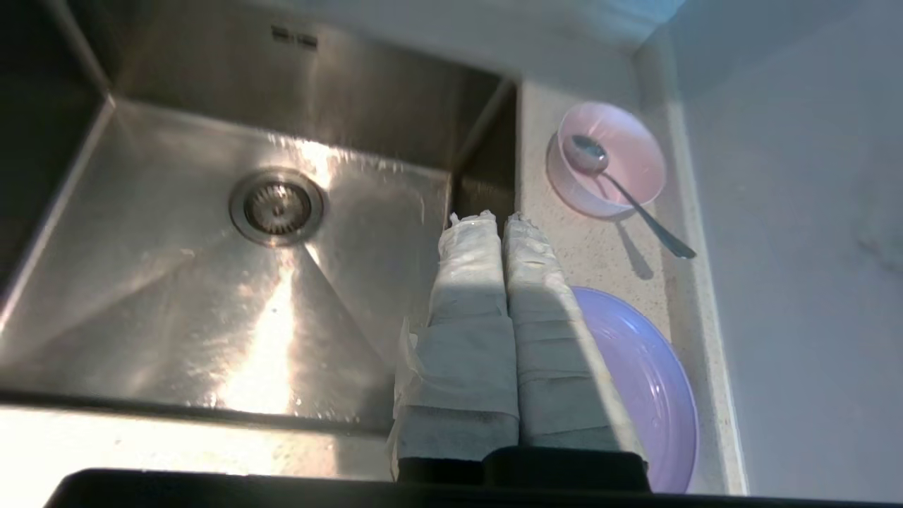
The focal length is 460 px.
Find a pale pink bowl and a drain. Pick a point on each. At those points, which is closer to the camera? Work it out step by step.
Pale pink bowl: at (597, 121), depth ≈ 51.1 cm
Drain: at (277, 202), depth ≈ 64.4 cm
Compare the depths: 51.1 < 64.4
Answer: pale pink bowl
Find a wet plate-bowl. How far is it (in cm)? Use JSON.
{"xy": [640, 360], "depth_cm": 40.1}
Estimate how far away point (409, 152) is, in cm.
69.2
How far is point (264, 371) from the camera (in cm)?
53.9
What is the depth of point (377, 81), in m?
0.581
